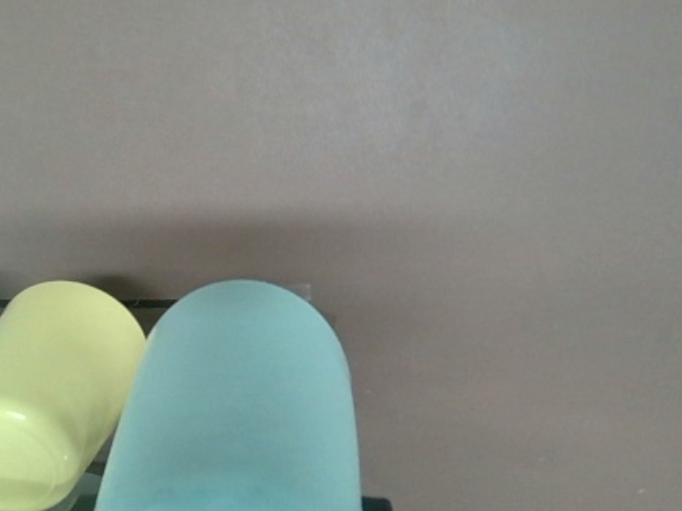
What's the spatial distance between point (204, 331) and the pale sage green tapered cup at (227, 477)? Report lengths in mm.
61 mm
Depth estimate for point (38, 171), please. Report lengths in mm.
358 mm
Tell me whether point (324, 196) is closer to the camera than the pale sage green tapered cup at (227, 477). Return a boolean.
false
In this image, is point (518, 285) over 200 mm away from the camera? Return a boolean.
true
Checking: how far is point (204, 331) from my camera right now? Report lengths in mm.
179 mm
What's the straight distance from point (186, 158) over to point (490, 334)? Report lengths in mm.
210 mm
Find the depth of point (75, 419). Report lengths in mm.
230 mm
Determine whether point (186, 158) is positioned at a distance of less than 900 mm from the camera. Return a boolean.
true
